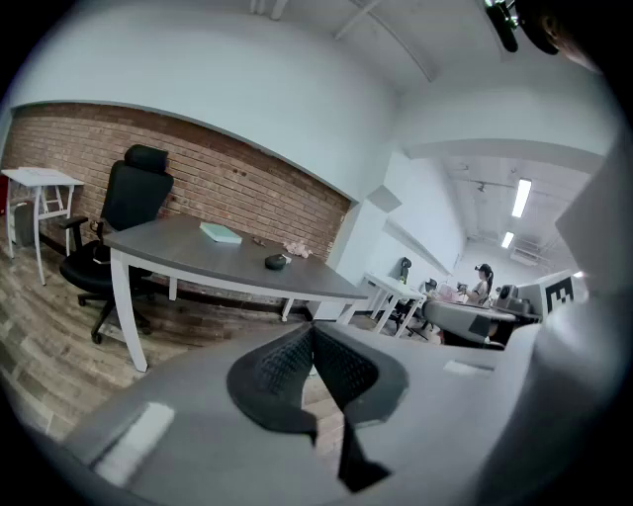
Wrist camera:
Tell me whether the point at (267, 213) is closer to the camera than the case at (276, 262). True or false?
false

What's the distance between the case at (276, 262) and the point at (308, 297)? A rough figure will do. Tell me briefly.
Close to 8 inches.

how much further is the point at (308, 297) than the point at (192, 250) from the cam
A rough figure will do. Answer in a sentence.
It's 6 inches farther away.

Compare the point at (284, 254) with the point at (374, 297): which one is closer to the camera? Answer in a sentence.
The point at (284, 254) is the nearer one.

